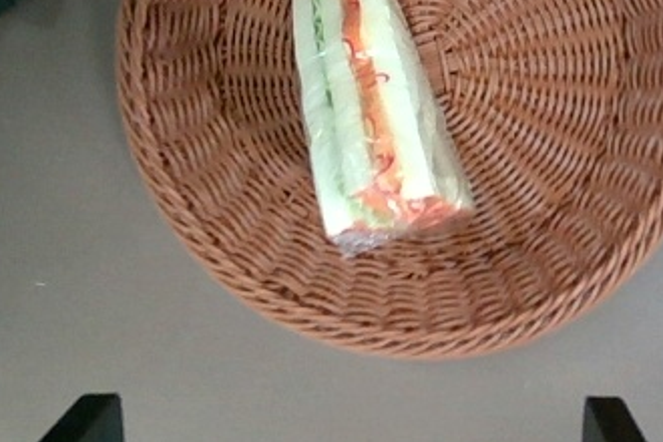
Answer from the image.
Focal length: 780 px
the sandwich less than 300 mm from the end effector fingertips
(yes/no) Yes.
